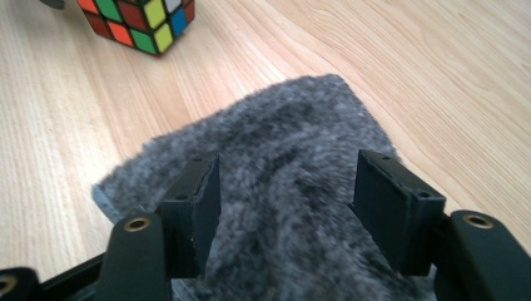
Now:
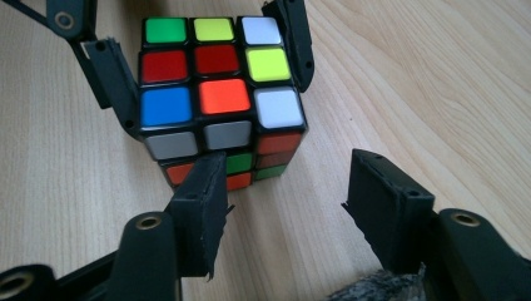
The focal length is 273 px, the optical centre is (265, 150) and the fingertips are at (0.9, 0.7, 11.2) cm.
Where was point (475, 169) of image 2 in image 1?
[337, 51]
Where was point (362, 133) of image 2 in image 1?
[250, 40]
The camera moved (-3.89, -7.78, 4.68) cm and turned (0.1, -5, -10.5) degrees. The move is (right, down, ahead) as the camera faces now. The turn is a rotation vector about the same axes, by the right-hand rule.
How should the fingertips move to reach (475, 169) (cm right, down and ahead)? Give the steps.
In image 1: (337, 51)
Lens distortion: small
Corrected for the turn = (337, 51) rotated by (-0.1, 5, 10.5) degrees = (381, 66)
Parallax in y = 66 − 169 = -103 px
Pixels from centre = 66 − 150 = -84 px
Depth = (focal length × move down − pixels from centre × move ahead) ÷ parallax = (273 × (-7.78) − (-84) × 4.68) ÷ (-103) = (-2123.94 − (-393.12)) ÷ (-103) = -1730.82 ÷ (-103) = 16.8 cm
Right of the camera ≈ 13.1 cm
Down from the camera ≈ 1.2 cm
From the fingertips = (right, down, depth) − fingertips = (13.1, 1.2, 16.8) − (0.9, 0.7, 11.2) = (12.2, 0.5, 5.6) cm
Between the fingers? no
